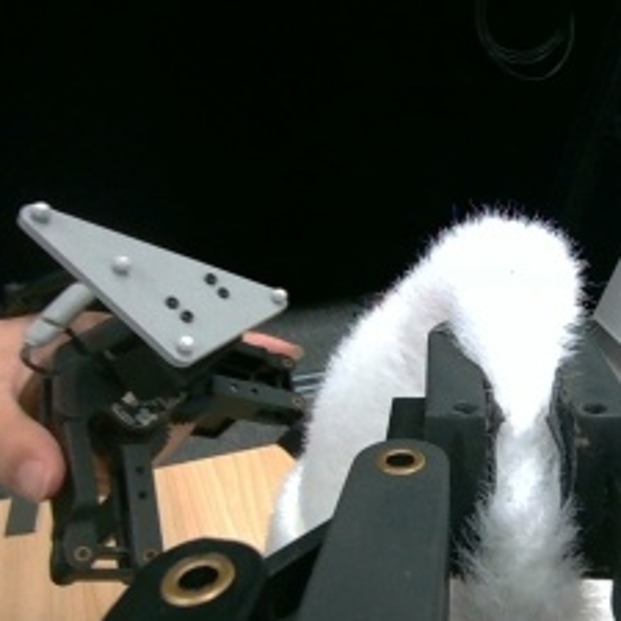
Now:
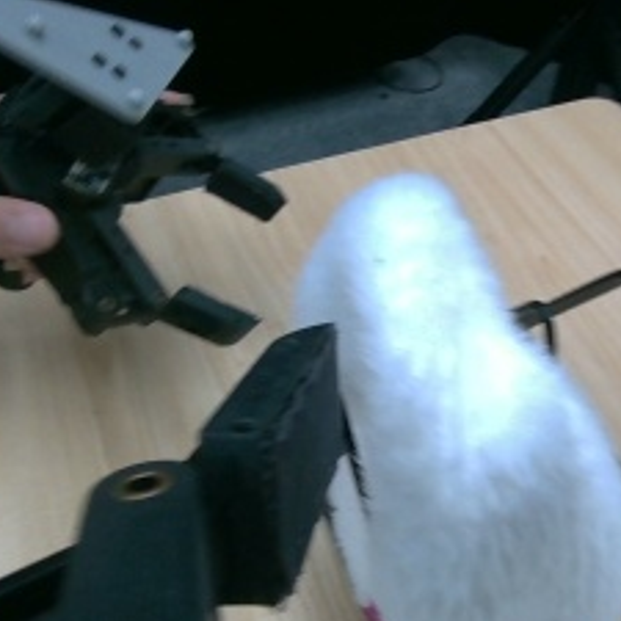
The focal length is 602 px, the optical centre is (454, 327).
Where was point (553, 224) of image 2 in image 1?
hidden
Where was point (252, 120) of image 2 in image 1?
hidden
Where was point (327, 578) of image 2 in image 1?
out of view
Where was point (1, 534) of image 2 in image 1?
out of view
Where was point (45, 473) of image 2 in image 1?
out of view
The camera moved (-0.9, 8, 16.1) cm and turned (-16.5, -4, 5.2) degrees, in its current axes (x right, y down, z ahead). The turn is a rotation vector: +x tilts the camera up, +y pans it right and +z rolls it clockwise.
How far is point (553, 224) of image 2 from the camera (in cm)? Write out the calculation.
Same point in image 1: hidden, so can't triangulate
Depth ≈ 45.5 cm
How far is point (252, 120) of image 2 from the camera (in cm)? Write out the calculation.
Same point in image 1: hidden, so can't triangulate
Depth ≈ 146.2 cm
